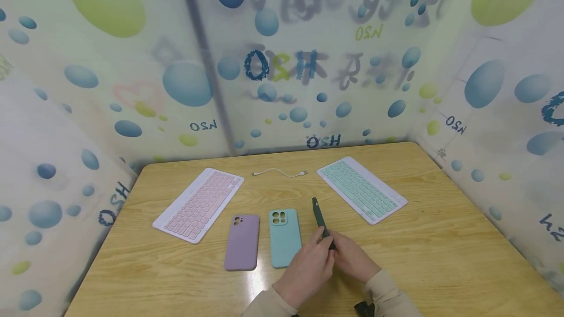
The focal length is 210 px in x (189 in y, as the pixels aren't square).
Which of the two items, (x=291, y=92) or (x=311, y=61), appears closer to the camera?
(x=311, y=61)

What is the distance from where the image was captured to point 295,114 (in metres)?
0.69

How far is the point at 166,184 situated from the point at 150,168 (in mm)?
123

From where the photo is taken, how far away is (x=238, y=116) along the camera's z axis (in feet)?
2.16

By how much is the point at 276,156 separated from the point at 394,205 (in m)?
0.41

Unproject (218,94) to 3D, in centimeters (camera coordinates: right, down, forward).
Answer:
(-18.8, -19.7, 58.1)

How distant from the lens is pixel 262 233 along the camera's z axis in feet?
1.74

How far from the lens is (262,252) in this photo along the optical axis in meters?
0.50

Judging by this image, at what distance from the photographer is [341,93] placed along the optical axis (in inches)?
25.28

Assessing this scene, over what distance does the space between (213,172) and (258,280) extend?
38.0 centimetres

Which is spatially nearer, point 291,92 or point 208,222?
point 208,222

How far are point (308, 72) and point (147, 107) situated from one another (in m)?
0.46

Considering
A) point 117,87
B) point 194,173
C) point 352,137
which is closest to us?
point 117,87

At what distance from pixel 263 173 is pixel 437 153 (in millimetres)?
589

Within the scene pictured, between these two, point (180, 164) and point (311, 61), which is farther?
point (180, 164)

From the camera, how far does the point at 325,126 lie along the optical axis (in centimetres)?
73.2

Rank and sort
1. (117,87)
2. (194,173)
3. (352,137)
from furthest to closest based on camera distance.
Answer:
(352,137) > (194,173) > (117,87)

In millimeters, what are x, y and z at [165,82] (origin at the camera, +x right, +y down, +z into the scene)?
(-307, -214, 531)

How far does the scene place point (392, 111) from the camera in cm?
71.2

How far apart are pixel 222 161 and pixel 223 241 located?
0.32m

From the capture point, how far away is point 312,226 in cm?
54.5

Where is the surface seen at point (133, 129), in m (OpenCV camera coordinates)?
(-0.451, -0.095, 0.618)

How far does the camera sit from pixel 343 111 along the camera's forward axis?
69.4 centimetres
